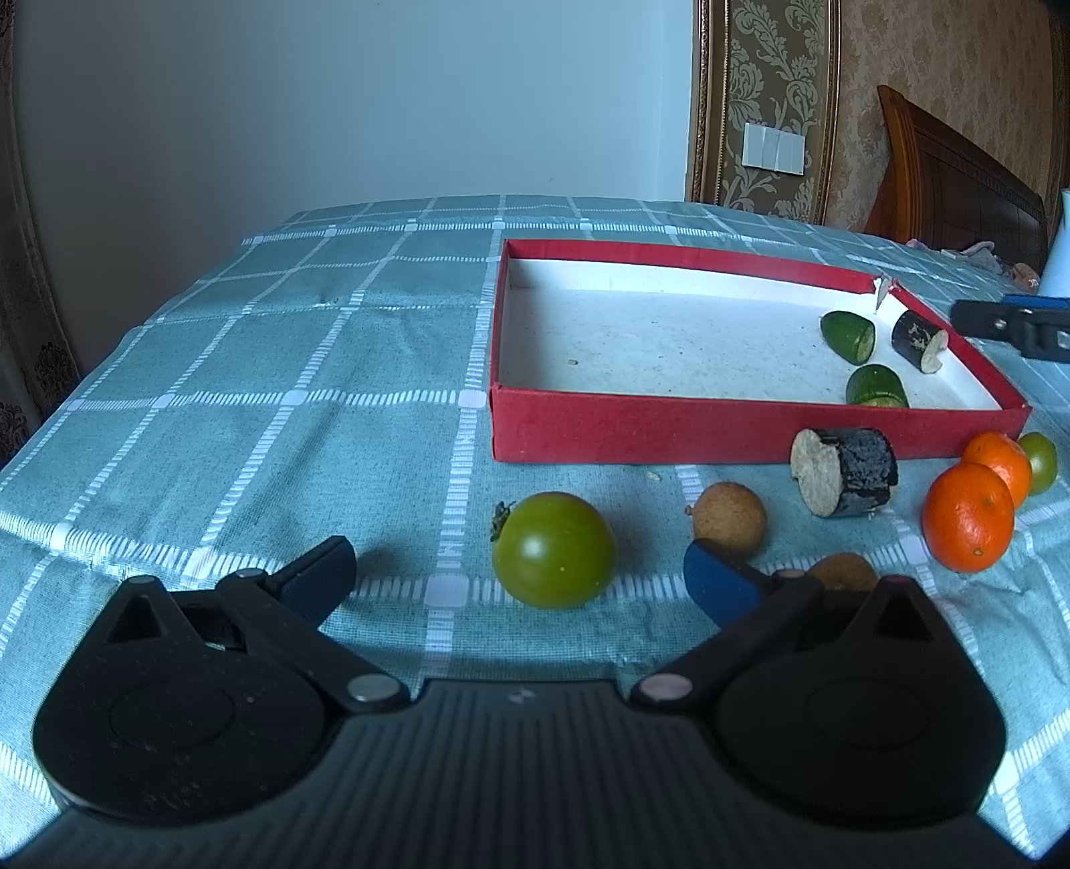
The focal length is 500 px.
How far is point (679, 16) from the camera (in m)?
0.64
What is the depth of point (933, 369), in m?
0.26
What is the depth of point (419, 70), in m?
0.65
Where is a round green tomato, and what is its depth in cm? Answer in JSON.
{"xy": [555, 547], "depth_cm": 12.6}
